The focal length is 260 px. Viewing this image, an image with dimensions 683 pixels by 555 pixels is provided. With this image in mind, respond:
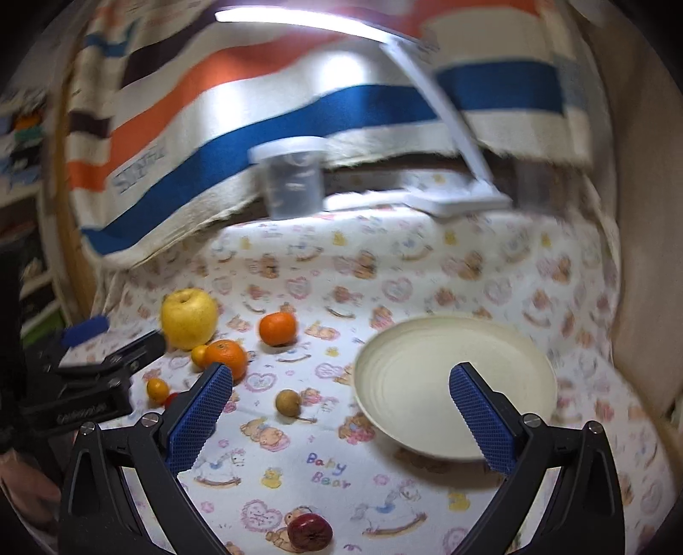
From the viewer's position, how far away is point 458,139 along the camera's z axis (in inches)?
10.67

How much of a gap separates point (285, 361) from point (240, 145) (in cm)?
30.0

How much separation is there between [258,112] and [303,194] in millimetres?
165

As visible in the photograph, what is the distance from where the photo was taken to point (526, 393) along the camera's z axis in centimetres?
18.4

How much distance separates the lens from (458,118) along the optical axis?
0.244 meters

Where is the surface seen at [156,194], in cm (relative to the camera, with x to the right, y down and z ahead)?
(-29.2, -14.7, 31.9)

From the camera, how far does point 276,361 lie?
0.289 m

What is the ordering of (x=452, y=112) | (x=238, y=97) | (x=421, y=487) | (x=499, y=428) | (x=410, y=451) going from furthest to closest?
(x=238, y=97)
(x=452, y=112)
(x=410, y=451)
(x=421, y=487)
(x=499, y=428)

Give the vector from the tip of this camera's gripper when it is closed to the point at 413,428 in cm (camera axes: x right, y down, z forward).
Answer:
(5.6, 7.4, 5.1)

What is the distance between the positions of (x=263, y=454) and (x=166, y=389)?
13.8 centimetres

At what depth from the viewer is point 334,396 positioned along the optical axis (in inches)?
9.10

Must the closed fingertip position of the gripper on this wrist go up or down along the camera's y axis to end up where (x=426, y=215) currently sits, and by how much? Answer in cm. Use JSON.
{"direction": "up", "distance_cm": 12.1}

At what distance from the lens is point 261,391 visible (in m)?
0.242

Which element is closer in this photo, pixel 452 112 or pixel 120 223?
pixel 452 112

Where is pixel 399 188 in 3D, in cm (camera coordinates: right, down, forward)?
(9.0, -15.5, 38.1)

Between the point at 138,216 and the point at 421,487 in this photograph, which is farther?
the point at 138,216

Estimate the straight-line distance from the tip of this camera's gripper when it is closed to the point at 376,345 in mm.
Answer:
148

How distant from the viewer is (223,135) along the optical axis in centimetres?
29.2

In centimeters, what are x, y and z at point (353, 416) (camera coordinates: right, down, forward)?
(1.0, 11.0, 20.6)

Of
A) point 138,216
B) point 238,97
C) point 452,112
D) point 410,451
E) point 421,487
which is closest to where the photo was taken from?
point 421,487

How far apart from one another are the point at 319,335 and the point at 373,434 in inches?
6.72

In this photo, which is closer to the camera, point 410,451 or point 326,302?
point 410,451

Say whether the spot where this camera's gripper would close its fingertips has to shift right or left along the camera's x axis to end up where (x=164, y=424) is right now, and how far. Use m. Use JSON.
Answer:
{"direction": "left", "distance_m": 0.057}

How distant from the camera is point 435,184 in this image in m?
0.365

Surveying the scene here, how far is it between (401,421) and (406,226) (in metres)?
0.207

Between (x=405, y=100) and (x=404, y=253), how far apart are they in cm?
24.1

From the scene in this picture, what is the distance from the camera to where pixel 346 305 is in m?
0.346
